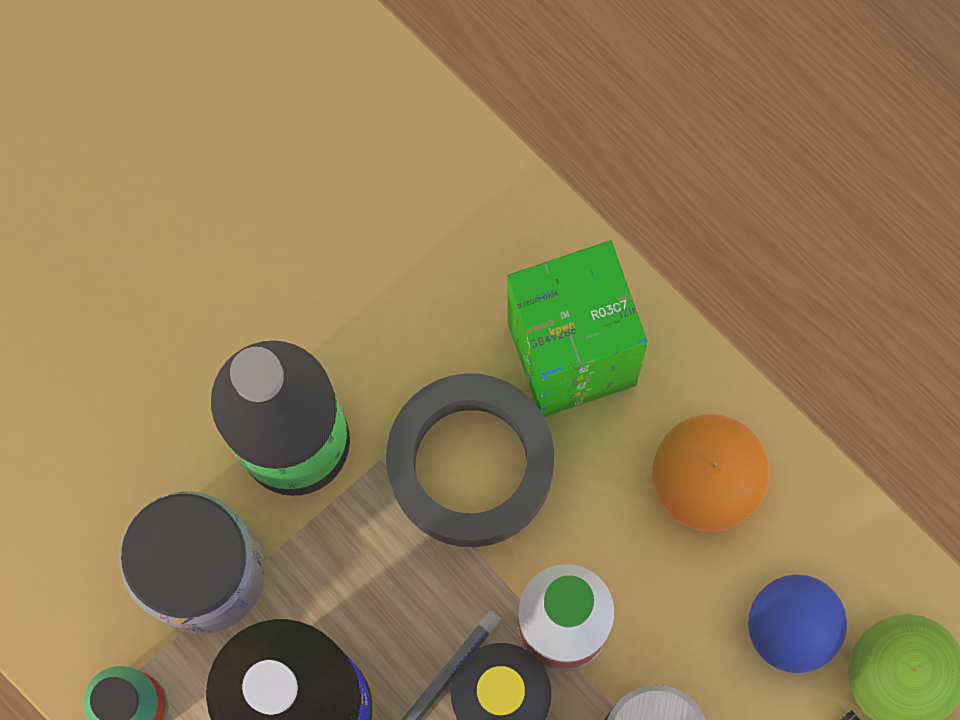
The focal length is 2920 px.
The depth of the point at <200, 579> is 1.86 m.
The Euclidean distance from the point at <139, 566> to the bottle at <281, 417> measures 0.17 m.
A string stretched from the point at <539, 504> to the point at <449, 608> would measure 0.10 m.
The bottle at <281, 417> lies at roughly 1.76 m from the camera.
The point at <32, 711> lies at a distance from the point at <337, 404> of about 0.87 m.
